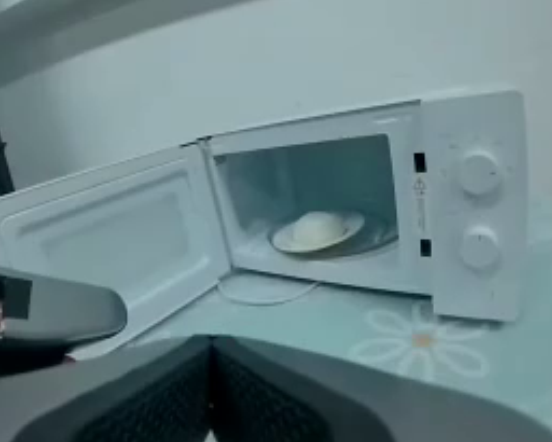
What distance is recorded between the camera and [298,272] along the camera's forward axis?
0.531 meters

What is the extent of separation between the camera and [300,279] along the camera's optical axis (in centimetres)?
54.9

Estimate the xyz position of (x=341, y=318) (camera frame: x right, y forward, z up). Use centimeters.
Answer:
(9.0, 44.8, -13.1)

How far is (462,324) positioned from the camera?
0.382 m

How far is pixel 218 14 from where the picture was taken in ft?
2.467

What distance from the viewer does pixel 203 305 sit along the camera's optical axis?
52.4 centimetres

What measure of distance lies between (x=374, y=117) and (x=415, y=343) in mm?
265

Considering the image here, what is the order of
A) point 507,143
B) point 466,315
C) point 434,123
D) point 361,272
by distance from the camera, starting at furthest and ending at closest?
point 361,272
point 466,315
point 434,123
point 507,143

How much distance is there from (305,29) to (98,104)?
0.637 m

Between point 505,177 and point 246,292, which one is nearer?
point 505,177

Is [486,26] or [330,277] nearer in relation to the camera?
[330,277]

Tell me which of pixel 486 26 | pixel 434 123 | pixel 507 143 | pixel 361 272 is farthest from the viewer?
pixel 486 26

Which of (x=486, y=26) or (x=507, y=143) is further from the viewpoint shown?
(x=486, y=26)

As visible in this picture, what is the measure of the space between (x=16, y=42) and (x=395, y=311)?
4.069ft

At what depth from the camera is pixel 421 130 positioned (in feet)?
1.128

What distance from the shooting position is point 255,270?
59.5cm

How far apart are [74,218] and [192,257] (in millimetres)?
214

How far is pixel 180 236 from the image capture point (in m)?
0.509

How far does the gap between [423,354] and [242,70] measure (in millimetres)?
753

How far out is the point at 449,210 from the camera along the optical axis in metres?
0.335

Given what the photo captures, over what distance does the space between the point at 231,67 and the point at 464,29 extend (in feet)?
2.172

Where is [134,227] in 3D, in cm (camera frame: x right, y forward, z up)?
(-20.2, 44.2, -1.3)

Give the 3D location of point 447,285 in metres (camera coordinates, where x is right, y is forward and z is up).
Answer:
(0.198, 0.371, -0.077)
